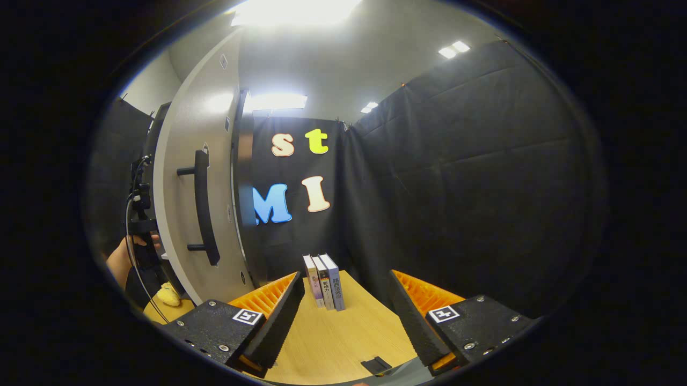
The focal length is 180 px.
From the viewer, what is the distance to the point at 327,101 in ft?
8.347

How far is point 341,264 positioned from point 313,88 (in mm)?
2725

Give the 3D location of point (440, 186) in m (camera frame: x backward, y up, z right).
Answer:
(-0.656, 0.050, 0.413)

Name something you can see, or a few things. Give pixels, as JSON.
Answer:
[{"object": "worktop", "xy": [344, 343]}]

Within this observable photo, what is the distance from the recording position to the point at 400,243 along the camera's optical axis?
34.40 inches

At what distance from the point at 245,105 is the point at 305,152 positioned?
82.1 centimetres

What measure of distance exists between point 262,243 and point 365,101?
2925mm

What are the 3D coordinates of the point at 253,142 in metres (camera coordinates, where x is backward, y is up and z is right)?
(-1.085, 0.460, -0.673)

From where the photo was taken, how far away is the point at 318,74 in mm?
1831

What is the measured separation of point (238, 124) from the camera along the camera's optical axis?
0.402 m

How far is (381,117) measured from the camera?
973 millimetres

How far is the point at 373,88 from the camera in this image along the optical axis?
221.5cm

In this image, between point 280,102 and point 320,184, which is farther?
point 280,102

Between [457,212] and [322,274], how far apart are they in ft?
1.917

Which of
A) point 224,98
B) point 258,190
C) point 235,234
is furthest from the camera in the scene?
point 258,190

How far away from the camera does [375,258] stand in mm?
1022

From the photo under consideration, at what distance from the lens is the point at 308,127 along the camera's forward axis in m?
1.302
